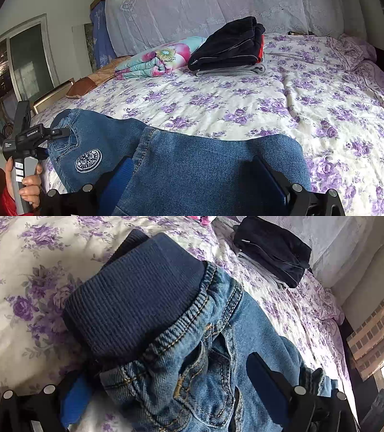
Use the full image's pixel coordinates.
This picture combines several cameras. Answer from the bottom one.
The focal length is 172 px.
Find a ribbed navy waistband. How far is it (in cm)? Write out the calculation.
Location: (134, 296)
Edges: (103, 265), (166, 327)
Apparent span = √((166 − 103)² + (327 − 265)²) = 88 px
Real span ≈ 4.0 cm
Depth = focal length × real span ÷ apparent span = 172 × 4.0 ÷ 88 = 7.8 cm
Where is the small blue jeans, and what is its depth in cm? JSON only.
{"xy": [193, 346], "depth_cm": 8.3}
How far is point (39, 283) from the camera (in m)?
0.102
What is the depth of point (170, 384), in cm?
6.5
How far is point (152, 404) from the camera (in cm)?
6.0
